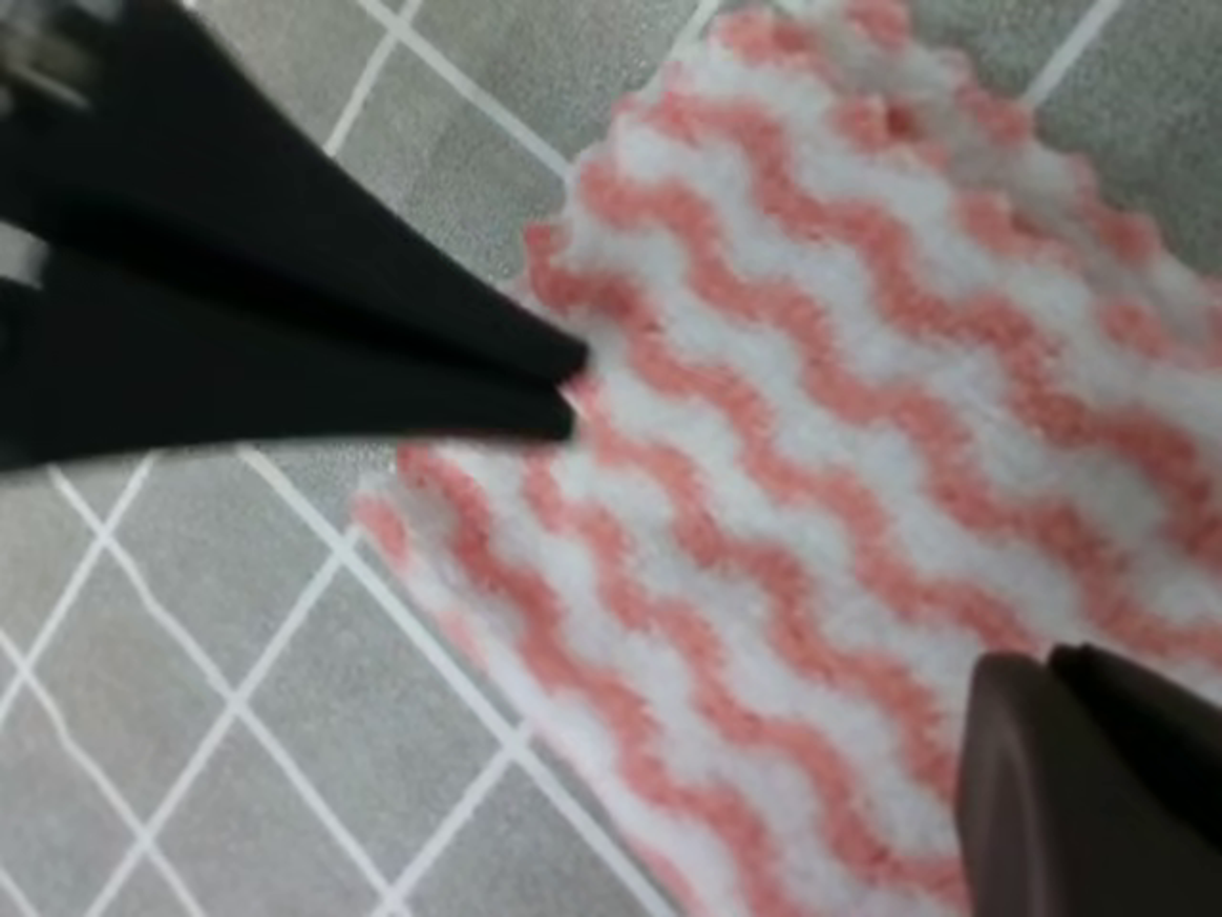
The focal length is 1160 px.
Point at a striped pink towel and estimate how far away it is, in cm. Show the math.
Location: (902, 400)
Edges: (545, 733), (1128, 216)
Size in pixels = √((1128 - 545)² + (733 - 216)²) = 779 px
Real size ≈ 10.9 cm
Depth = focal length · real size / size in pixels = 1160 · 10.9 / 779 = 16.2 cm
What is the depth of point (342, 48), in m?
0.208
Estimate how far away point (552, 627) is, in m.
0.180
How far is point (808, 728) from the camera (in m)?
0.162
